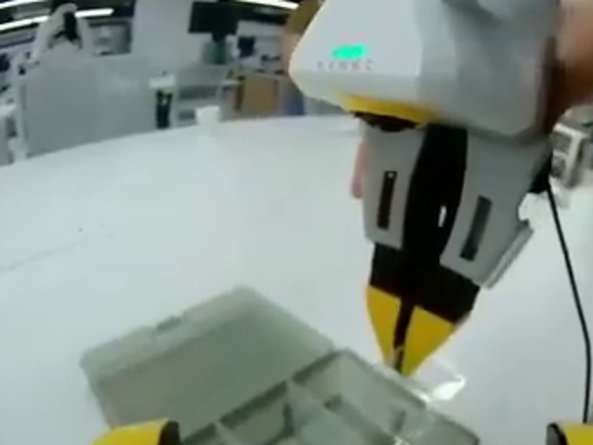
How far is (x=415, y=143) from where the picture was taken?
0.497 feet

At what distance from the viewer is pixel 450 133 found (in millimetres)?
147

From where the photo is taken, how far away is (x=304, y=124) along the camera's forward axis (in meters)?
1.273

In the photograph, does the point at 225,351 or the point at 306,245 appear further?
the point at 306,245

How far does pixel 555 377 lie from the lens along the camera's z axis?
26.8cm

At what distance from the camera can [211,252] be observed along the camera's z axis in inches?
17.44

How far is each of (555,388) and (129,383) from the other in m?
0.366

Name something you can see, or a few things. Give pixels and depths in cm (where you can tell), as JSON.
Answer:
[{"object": "divider", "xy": [436, 377], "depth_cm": 27.6}, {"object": "black cable", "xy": [576, 295]}]

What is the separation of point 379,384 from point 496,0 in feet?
0.735

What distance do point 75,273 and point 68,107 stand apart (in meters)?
0.910

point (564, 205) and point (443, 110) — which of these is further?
point (564, 205)

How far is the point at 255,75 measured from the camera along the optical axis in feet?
12.983

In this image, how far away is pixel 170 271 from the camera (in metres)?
0.399

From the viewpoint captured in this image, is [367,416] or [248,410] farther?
[367,416]

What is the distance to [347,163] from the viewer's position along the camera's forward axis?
0.851 meters

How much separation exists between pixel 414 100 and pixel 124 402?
0.246 metres

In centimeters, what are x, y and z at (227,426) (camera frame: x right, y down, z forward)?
(-4.4, 11.4, 18.8)

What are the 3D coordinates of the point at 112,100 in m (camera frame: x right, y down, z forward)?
(-0.639, -0.427, 1.114)
